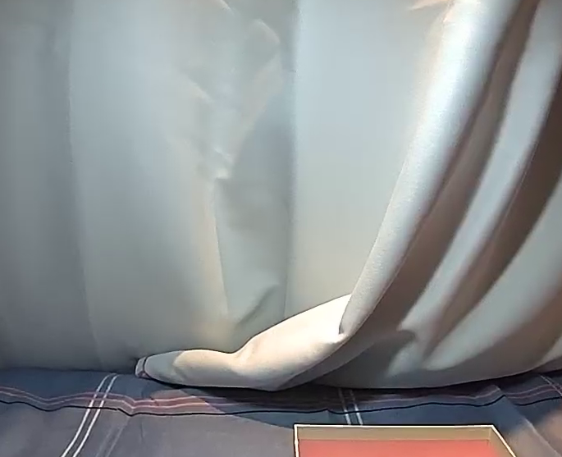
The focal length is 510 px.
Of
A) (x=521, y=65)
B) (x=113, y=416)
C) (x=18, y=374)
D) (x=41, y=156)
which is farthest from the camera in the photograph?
(x=18, y=374)

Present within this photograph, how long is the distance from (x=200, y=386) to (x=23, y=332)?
0.25m

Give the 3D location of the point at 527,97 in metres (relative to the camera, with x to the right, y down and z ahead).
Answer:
(0.235, -0.139, 0.441)

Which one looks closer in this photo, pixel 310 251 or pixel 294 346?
pixel 294 346

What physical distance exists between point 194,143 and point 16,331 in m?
0.34

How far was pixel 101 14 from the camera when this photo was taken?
0.46m

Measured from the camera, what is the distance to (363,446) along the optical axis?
0.44 meters

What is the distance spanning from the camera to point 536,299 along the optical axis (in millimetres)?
539

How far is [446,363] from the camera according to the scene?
0.55 meters

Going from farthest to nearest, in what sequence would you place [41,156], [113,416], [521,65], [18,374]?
[18,374]
[113,416]
[41,156]
[521,65]

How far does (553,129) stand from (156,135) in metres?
0.43

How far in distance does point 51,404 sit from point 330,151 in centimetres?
44.9

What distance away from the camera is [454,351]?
0.54 meters

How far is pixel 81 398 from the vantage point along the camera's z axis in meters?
0.57

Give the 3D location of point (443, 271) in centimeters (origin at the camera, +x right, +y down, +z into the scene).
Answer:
(16.8, 4.0, 50.3)

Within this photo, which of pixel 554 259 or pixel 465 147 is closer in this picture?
pixel 465 147

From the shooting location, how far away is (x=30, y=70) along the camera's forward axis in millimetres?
459

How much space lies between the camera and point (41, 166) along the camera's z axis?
0.50 m

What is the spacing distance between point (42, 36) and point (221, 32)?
0.633 ft

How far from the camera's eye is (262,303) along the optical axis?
636mm

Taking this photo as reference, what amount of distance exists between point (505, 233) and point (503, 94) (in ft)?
0.52

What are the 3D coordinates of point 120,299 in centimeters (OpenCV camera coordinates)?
(-19.7, 8.1, 59.2)
